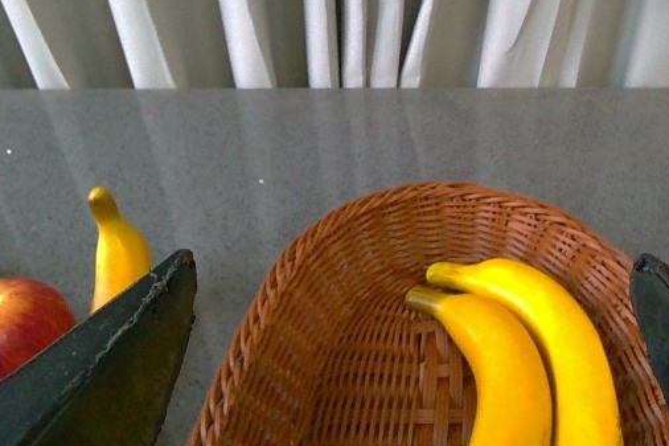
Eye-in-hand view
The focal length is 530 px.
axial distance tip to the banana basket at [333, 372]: 140 mm
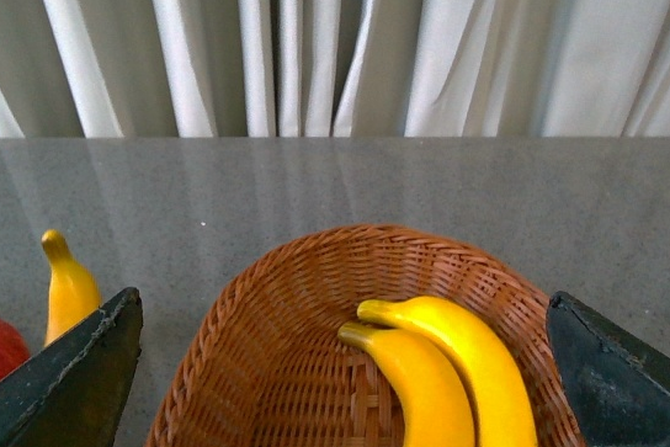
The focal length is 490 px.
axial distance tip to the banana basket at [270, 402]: 139 mm
